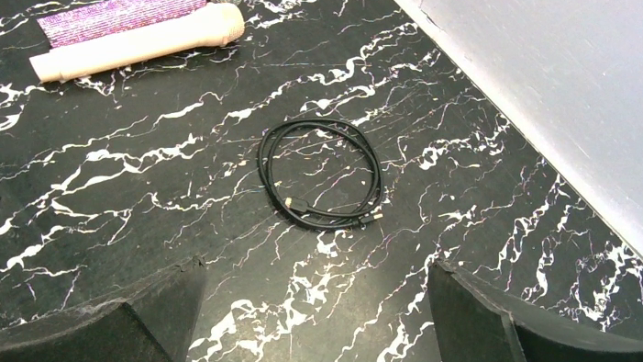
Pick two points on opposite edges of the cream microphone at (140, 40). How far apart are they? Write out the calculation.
Physical size ≈ 23.1 cm
Endpoints: (32, 65), (243, 18)
Size in the image = sqrt((243 - 32)^2 + (65 - 18)^2) = 216 px
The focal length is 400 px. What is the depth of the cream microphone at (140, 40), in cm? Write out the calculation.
Distance = focal length * physical size / size in the image = 400 * 23.1 / 216 = 42.8 cm
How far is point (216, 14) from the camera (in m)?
0.474
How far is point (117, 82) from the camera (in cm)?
44.7
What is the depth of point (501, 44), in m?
0.600
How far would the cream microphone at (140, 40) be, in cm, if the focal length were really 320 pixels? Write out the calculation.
Distance = focal length * physical size / size in the image = 320 * 23.1 / 216 = 34.2 cm
